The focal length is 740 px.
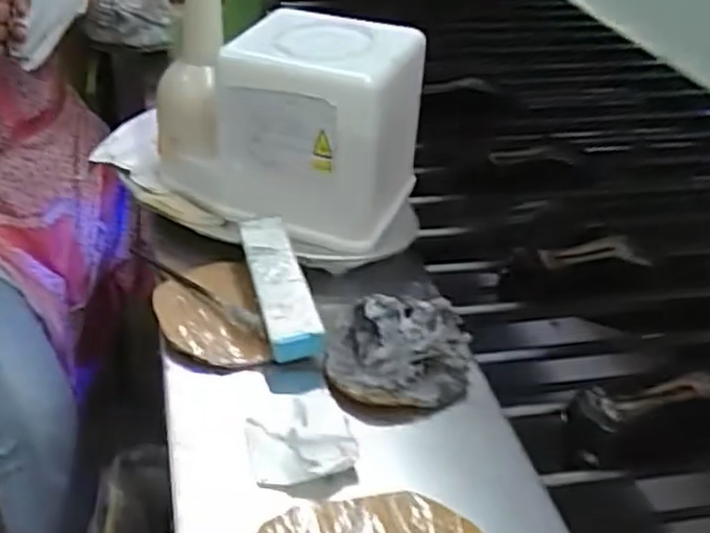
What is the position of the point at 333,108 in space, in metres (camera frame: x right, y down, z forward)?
(-0.018, -0.124, 0.584)

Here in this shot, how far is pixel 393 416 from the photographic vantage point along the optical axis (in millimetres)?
542

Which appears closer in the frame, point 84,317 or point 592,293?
point 592,293

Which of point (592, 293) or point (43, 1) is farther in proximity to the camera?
point (43, 1)

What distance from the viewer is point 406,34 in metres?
0.649

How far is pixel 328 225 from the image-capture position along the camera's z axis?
2.171 ft

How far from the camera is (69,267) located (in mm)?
1045

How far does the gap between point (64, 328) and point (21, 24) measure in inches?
16.99

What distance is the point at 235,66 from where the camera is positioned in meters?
0.609

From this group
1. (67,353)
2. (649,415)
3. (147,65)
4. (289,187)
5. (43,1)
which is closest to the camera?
(649,415)

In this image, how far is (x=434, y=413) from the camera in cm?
55.2

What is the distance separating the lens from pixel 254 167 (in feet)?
2.163

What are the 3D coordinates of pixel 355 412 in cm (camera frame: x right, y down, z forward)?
(-0.1, 10.6, 53.5)

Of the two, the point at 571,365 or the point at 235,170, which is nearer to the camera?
the point at 235,170

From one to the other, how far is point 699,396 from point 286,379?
0.318 metres

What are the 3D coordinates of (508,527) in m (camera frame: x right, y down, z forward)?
(0.100, 0.173, 0.493)

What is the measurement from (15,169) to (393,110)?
64.8 centimetres

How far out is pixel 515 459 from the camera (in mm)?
540

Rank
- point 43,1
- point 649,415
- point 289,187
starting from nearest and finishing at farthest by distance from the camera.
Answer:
1. point 649,415
2. point 289,187
3. point 43,1

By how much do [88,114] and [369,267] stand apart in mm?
692

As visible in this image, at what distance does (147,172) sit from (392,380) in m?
0.354

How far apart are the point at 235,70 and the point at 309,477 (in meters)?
0.336

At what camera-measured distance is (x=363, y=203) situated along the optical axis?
0.644 meters
